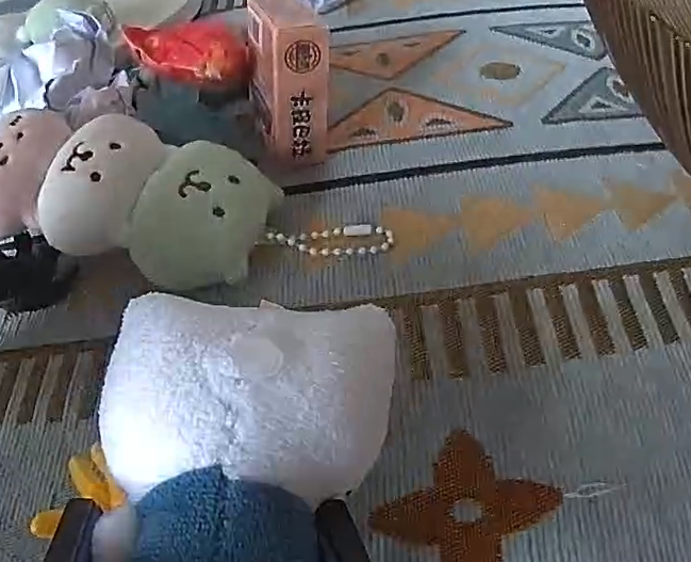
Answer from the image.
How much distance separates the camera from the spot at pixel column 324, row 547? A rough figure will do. 4 inches
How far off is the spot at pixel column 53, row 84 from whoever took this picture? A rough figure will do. 9 inches
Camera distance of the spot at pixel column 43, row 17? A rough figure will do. 12 inches
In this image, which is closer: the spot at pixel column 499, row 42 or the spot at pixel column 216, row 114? The spot at pixel column 216, row 114
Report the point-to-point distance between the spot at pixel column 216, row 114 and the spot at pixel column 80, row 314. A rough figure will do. 4 inches
